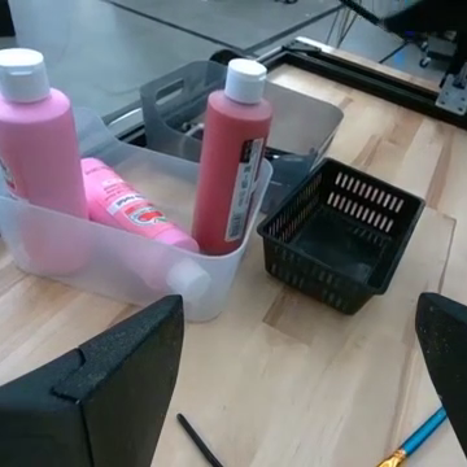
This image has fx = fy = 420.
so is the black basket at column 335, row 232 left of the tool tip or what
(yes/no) no
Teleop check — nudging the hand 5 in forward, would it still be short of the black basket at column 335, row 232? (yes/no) yes
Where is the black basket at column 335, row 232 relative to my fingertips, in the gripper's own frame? right 2.5 in, down 3.4 in, forward 12.2 in
